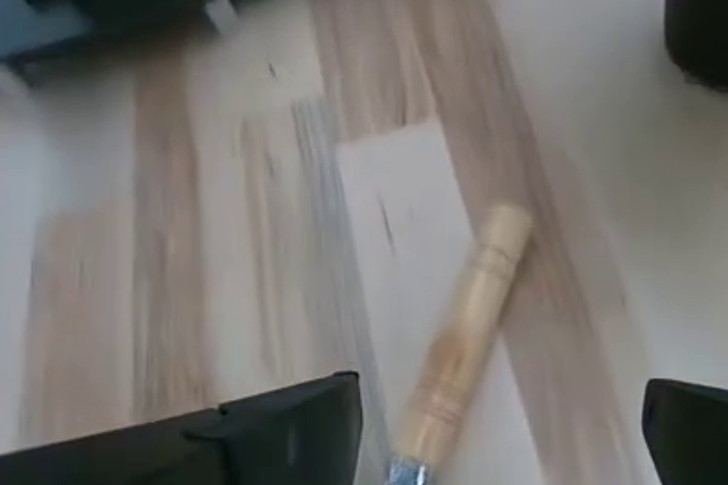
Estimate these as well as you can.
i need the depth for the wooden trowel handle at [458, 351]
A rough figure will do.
198 mm.
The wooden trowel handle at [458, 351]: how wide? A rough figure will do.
Looks like 18 mm.
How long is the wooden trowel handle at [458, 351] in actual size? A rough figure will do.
About 93 mm, I think.
